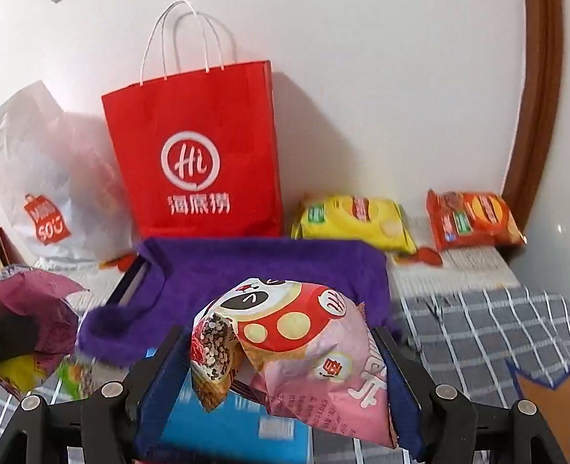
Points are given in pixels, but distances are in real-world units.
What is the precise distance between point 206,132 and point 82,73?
0.29 metres

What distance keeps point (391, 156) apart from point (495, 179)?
9.40 inches

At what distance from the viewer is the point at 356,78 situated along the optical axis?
41.4cm

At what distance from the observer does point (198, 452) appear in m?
0.18

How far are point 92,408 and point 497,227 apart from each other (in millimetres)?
571

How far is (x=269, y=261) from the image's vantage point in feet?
1.40

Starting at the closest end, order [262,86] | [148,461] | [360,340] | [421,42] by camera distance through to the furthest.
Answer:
[360,340], [148,461], [262,86], [421,42]

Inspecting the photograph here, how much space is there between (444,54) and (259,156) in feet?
1.14

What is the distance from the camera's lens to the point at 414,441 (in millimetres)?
61

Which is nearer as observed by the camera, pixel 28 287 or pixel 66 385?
pixel 28 287

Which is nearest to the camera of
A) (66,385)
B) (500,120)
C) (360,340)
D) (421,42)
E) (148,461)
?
(360,340)

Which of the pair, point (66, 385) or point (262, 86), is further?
point (262, 86)

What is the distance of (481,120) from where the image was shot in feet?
1.42

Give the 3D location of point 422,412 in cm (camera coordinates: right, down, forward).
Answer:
(3.7, 4.7, 6.3)

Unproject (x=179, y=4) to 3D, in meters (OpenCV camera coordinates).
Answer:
(-0.154, -0.345, 0.337)

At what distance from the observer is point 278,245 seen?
0.43m

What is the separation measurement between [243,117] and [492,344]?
16.04 inches

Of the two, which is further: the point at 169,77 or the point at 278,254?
the point at 278,254

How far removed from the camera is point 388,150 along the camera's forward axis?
479 mm

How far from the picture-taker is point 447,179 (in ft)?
1.65

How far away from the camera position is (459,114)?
1.414 ft

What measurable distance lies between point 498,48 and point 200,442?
2.178 ft

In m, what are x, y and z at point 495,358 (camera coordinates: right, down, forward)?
(0.247, 0.141, 0.265)
